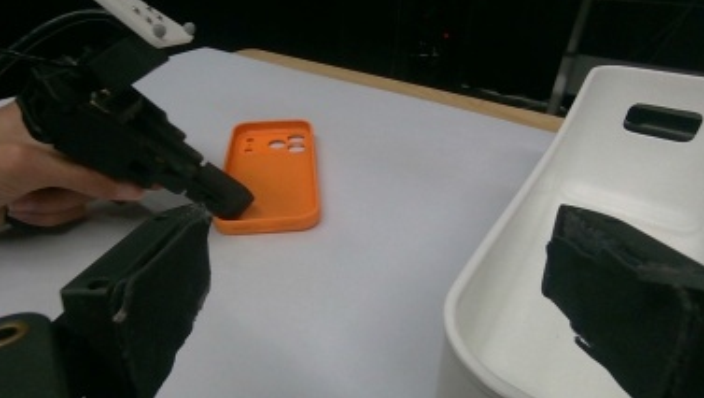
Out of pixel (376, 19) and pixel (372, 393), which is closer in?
pixel (372, 393)

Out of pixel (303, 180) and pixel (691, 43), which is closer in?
pixel (303, 180)

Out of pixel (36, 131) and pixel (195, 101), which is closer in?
pixel (36, 131)

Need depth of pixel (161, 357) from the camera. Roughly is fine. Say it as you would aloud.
seven centimetres

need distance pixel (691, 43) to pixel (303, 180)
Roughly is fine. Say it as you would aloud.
one hundred seventy-eight centimetres

